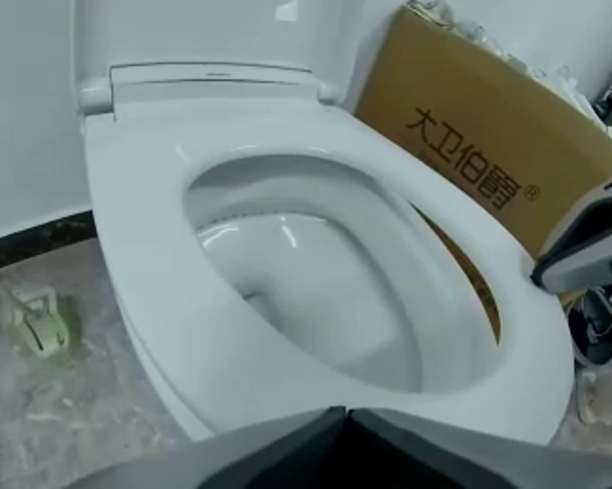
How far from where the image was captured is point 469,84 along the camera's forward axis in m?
0.551

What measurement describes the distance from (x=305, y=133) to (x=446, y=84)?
48.3cm

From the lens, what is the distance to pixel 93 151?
0.239 meters

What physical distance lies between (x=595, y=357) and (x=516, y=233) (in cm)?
96.3

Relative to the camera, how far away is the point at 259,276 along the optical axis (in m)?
0.489

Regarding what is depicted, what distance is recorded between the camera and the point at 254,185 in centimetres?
38.7

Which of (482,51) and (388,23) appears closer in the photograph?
(482,51)

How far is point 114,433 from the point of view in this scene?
41.9 centimetres

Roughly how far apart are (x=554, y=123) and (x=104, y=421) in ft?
3.404

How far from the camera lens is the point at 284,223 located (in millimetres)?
477

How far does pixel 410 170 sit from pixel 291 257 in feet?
0.803

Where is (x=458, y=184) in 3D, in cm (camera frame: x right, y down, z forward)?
(36.9, -15.6, 63.6)

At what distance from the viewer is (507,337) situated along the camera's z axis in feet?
0.537

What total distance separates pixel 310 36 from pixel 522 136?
1.504 feet

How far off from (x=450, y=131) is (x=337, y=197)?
1.399ft

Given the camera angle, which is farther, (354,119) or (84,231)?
(84,231)

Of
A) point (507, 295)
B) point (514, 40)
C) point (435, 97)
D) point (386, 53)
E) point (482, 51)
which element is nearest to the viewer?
point (507, 295)

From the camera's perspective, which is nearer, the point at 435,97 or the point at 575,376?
the point at 435,97

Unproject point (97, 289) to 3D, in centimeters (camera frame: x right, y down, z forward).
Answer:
(-48.6, 9.5, 59.5)

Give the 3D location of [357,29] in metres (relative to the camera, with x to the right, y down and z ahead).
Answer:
(0.070, -0.337, 0.387)

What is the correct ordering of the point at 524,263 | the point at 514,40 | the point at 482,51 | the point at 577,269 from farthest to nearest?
the point at 514,40
the point at 482,51
the point at 524,263
the point at 577,269

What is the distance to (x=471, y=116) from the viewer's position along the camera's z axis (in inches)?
22.28

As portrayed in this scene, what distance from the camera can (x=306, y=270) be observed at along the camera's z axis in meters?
0.479
